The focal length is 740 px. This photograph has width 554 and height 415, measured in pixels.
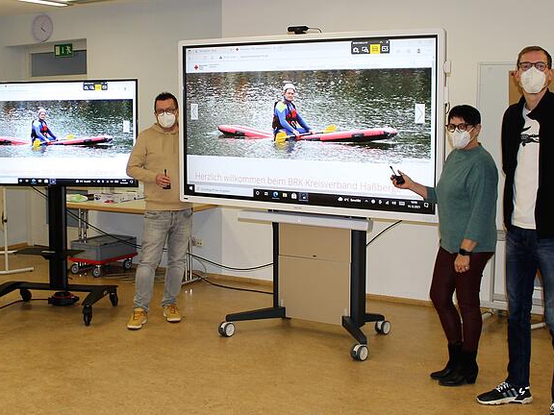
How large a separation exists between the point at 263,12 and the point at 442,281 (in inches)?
140

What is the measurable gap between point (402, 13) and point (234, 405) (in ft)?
11.8

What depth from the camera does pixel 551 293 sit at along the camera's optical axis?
11.6ft

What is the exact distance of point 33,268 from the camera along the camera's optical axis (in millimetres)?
7506

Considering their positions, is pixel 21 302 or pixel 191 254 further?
pixel 191 254

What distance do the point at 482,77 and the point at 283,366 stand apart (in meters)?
2.57

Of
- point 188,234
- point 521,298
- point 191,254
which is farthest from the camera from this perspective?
point 191,254

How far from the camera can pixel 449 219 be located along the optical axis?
405 cm

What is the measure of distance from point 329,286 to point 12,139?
2664 mm

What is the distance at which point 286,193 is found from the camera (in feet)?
15.9

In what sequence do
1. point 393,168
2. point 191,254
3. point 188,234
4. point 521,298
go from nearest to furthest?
point 521,298 → point 393,168 → point 188,234 → point 191,254

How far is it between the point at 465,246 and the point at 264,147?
62.2 inches

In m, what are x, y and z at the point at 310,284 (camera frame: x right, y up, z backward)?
(0.23, -0.53, -5.07)

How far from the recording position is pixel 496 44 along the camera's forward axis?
224 inches

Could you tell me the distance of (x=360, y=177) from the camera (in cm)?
458

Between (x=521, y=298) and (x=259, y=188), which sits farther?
(x=259, y=188)

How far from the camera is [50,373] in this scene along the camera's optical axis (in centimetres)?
437

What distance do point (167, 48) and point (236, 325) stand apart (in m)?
3.24

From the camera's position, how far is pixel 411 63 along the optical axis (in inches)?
171

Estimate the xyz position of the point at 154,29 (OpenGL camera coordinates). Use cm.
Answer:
(-124, 180, -746)

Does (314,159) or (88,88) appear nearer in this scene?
(314,159)

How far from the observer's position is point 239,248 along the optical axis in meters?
7.00

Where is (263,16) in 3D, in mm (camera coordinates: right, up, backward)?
(-127, 1729, -6730)
